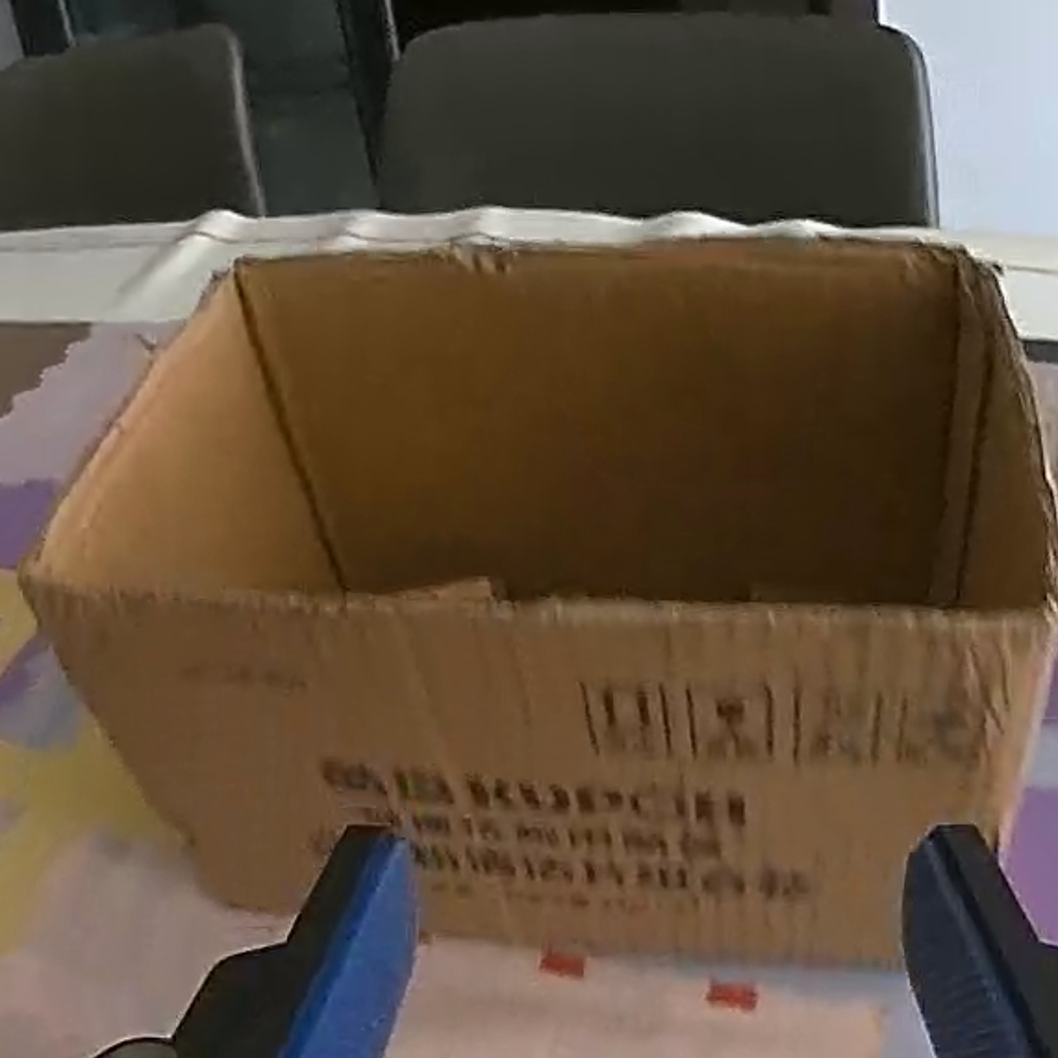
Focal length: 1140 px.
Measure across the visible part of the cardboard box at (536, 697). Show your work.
Actual size ~ 19.9 cm
Endpoints: (526, 944), (557, 248)
Size in the image = sqrt((557 - 526)**2 + (944 - 248)**2) = 697 px
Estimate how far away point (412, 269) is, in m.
0.33
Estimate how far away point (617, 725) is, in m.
0.23
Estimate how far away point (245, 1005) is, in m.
0.09
